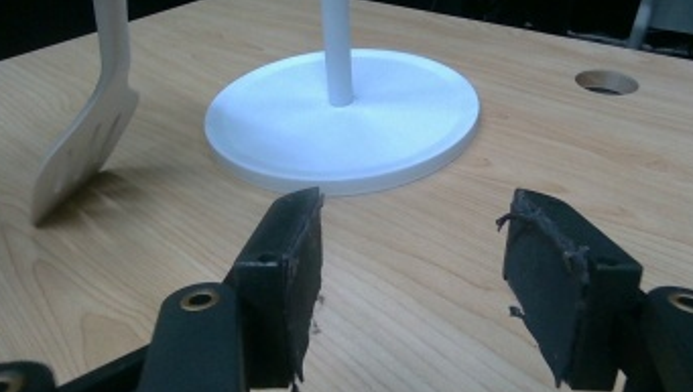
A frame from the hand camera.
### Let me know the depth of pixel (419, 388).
17.3 centimetres

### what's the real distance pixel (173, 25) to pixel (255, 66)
19.4 centimetres

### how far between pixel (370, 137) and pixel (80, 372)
20.7 centimetres

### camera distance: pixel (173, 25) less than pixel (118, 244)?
No

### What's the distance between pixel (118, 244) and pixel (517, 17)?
195.5 centimetres

